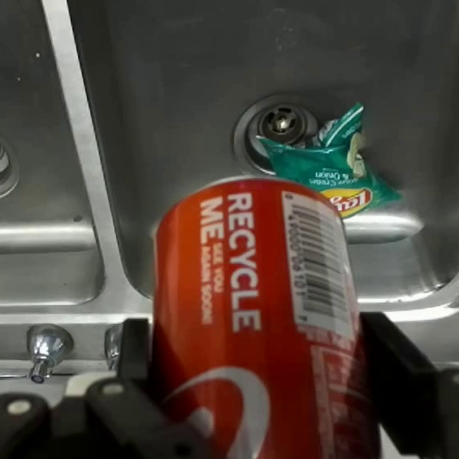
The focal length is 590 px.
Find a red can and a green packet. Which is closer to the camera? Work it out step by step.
Red can: pixel (259, 360), depth ≈ 13.2 cm
Green packet: pixel (324, 166), depth ≈ 62.9 cm
Compare the depths: 13.2 < 62.9
Answer: red can
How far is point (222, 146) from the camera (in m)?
0.687
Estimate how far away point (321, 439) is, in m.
0.125
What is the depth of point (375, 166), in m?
0.682
